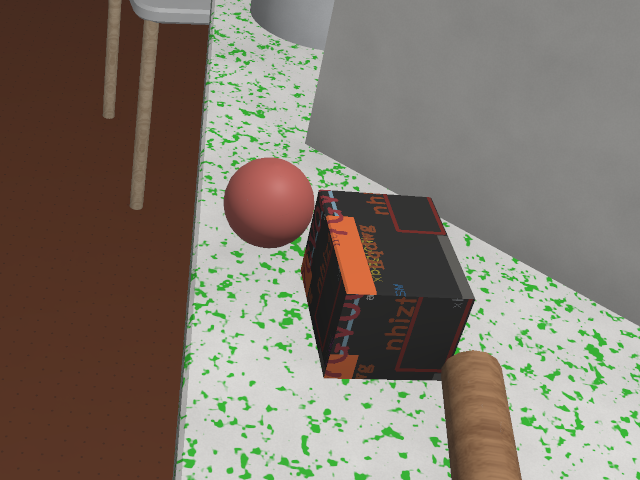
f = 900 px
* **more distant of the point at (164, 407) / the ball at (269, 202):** the point at (164, 407)
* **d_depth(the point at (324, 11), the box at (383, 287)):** 10.2 inches
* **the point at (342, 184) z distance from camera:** 19.3 inches
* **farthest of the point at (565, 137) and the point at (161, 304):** the point at (161, 304)
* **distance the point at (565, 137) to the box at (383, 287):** 5.3 inches
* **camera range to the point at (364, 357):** 14.3 inches
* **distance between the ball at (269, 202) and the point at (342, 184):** 3.7 inches
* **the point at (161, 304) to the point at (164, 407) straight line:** 10.2 inches
